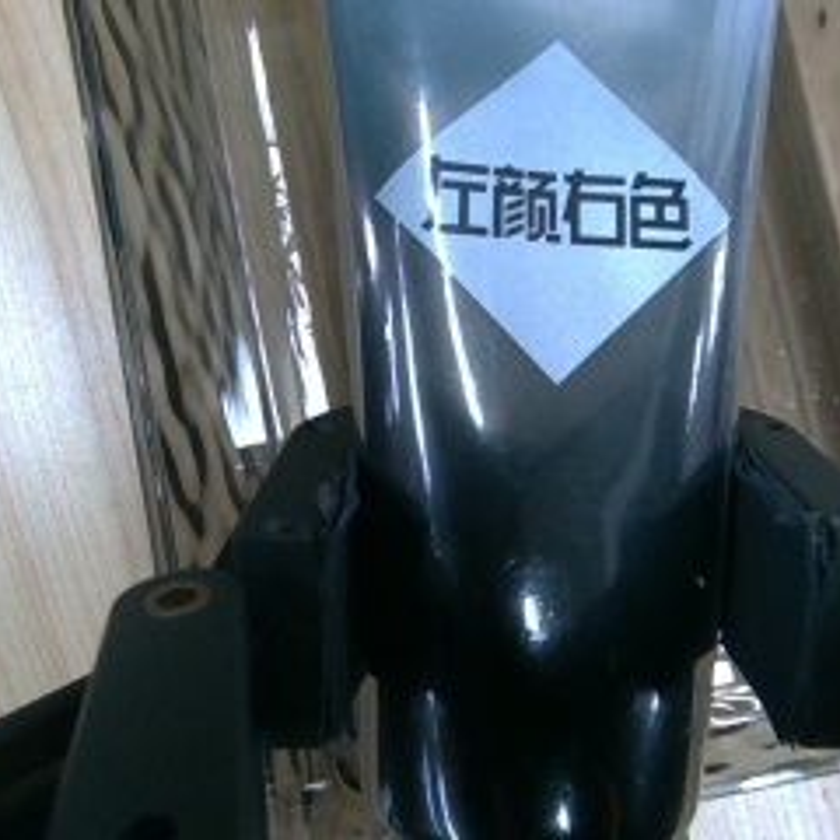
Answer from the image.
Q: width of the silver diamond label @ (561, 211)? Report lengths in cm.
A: 2.5 centimeters
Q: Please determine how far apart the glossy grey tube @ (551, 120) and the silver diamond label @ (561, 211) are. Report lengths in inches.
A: 0.3 inches
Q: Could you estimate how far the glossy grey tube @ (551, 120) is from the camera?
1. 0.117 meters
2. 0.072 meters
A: 2
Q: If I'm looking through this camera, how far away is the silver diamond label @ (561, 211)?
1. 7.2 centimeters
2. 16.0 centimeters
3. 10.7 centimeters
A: 1
